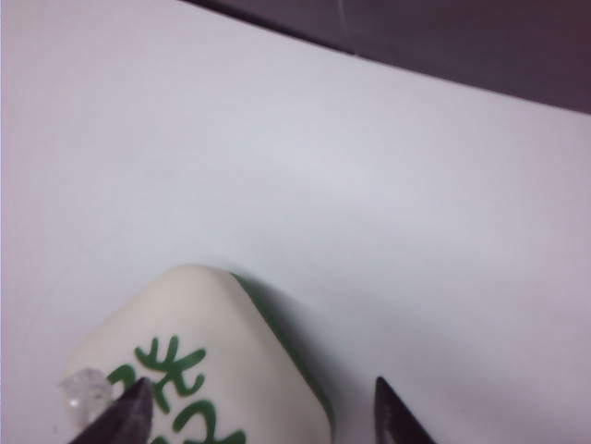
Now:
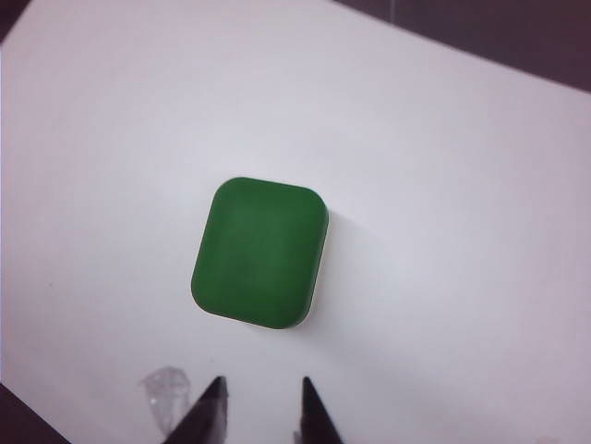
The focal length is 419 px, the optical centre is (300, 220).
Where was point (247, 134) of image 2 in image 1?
[59, 181]
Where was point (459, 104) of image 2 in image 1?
[331, 128]
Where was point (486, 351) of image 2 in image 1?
out of view
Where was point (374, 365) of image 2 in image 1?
out of view
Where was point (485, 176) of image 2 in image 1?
[364, 234]
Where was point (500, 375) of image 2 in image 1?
out of view
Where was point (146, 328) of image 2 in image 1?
out of view
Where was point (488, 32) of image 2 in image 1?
[377, 22]
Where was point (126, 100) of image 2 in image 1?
out of view
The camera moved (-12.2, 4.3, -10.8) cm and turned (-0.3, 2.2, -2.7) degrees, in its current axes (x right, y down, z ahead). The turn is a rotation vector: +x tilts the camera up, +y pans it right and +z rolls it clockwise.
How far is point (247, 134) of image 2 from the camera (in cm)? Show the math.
Match in image 1: (59, 181)
Lens distortion: small
With the camera's turn undone = (59, 181) rotated by (0.3, -2.2, 2.7) degrees = (39, 166)
Disparity in x = 39 − 247 = -208 px
Pixels from centre = 39 − 300 = -261 px
Depth = (focal length × move right − pixels from centre × move ahead) / disparity = (419 × (-12.2) − (-261) × (-10.8)) / (-208) = (-5111.8 − 2818.8) / (-208) = -7930.6 / (-208) = 38.1 cm
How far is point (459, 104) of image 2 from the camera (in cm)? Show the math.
Match in image 1: (331, 128)
Lens distortion: small
With the camera's turn undone = (331, 128) rotated by (0.3, -2.2, 2.7) degrees = (319, 127)
Disparity in x = 319 − 459 = -140 px
Pixels from centre = 319 − 300 = 19 px
Depth = (focal length × move right − pixels from centre × move ahead) / disparity = (419 × (-12.2) − 19 × (-10.8)) / (-140) = (-5111.8 − (-205.2)) / (-140) = -4906.6 / (-140) = 35.0 cm
